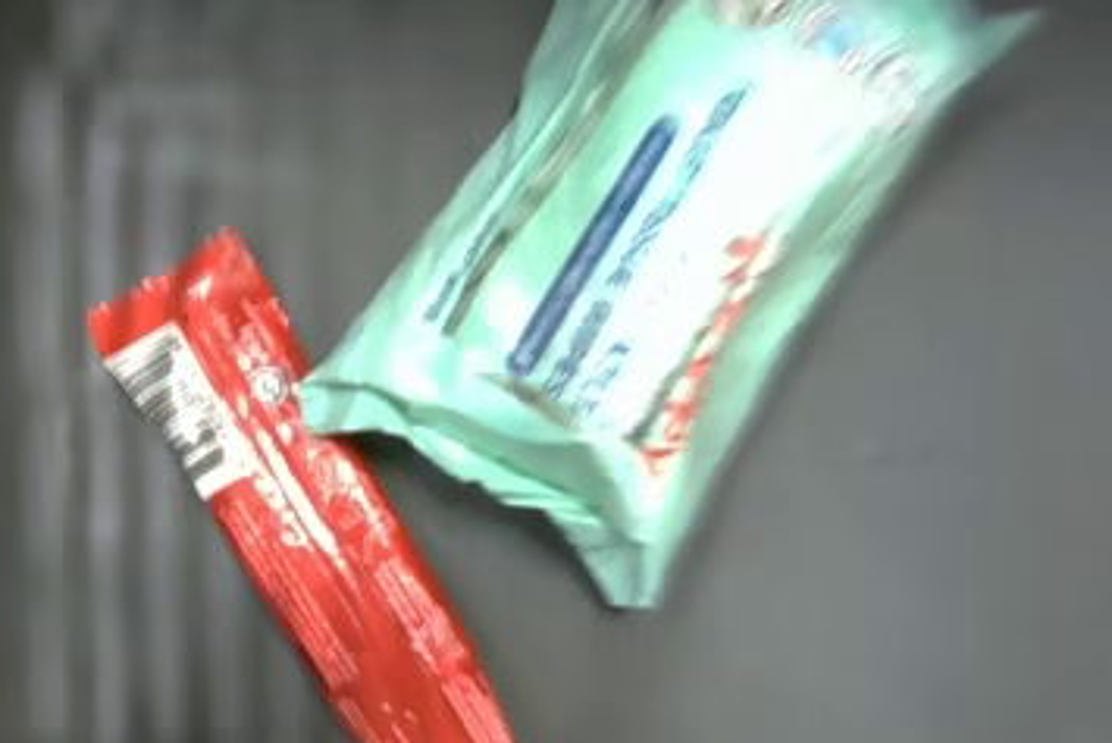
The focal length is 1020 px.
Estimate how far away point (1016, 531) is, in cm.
22.1
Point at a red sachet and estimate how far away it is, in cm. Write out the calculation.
Position in the image: (195, 337)
Endpoints: (307, 655), (432, 577)
Span in the image = √((432 − 307)² + (655 − 577)²) = 147 px
True span ≈ 3.0 cm
Distance from the camera = focal length × true span / span in the image = 1020 × 3.0 / 147 = 20.8 cm
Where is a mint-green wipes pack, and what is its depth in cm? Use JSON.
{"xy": [759, 51], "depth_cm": 19.0}
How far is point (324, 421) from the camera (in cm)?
20.0
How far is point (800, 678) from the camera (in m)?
0.219
